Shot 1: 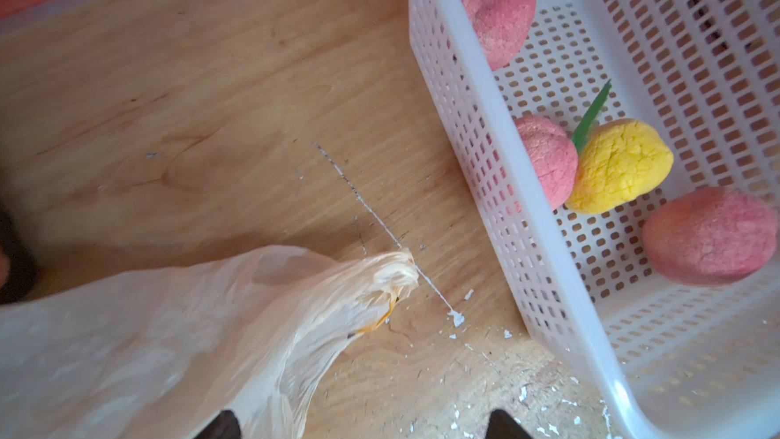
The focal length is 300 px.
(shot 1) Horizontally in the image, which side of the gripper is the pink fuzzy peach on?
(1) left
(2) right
2
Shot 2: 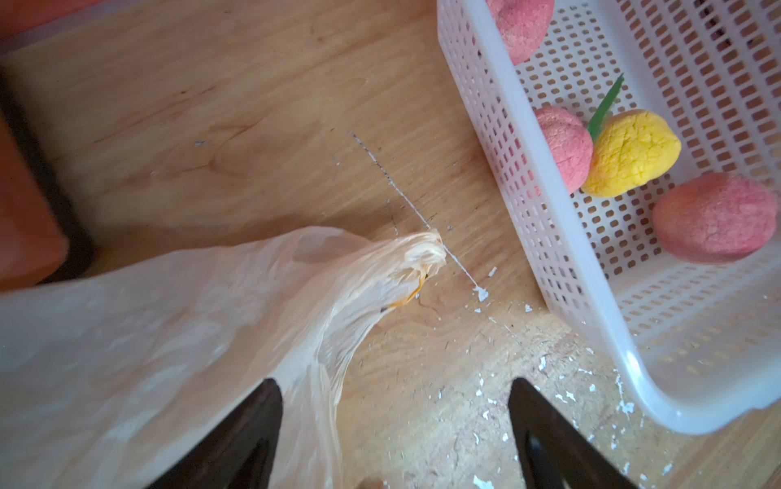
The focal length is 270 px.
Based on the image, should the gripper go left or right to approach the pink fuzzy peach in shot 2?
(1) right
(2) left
1
